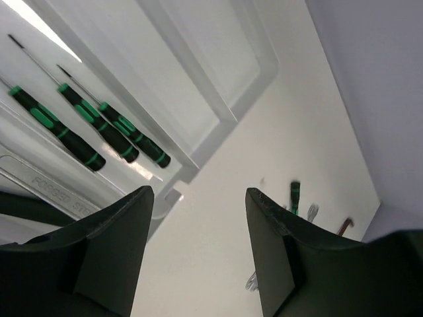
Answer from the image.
Does the end effector need a leftward or rightward shift to align with the silver wrench at (x=41, y=185)? Tell me briefly.
Answer:
Left.
Would moving the gripper 0.022 m in its pointing direction leave it still before the silver wrench at (x=41, y=185)?
Answer:
yes
